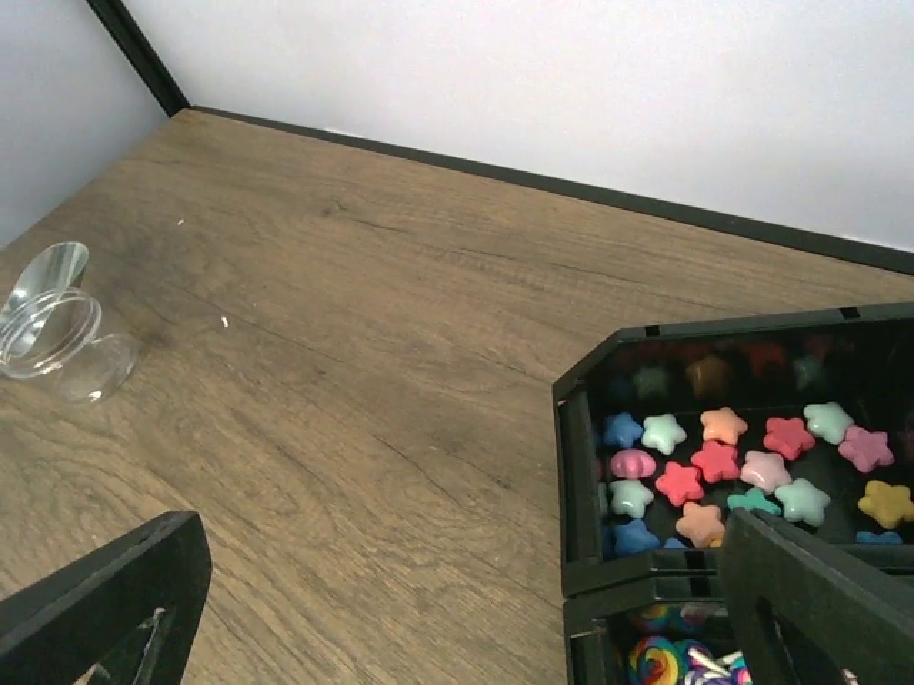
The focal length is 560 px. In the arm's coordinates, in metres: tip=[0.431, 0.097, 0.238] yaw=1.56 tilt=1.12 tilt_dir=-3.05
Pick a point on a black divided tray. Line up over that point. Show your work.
Black divided tray: at (861, 343)
Spot straight below the gripper: below the image
Gap right in the image ≈ 0.165 m
Gap up in the image ≈ 0.136 m
Image right, in the arm's axes = (cos(yaw), sin(yaw)) = (cos(1.56), sin(1.56)) = (0.011, 1.000)
Image up, in the arm's axes = (-sin(yaw), cos(yaw)) = (-1.000, 0.011)
Move = gap right × image right + gap up × image up = 0.165 × (0.011, 1.000) + 0.136 × (-1.000, 0.011) = (-0.134, 0.166) m
Goal = tip + move = (0.431, 0.097) + (-0.134, 0.166) = (0.297, 0.263) m
Length of the move = √((-0.134)² + 0.166²) = 0.213 m
Lined up before the move (within 0.02 m)? 0.213 ≥ 0.02, so no
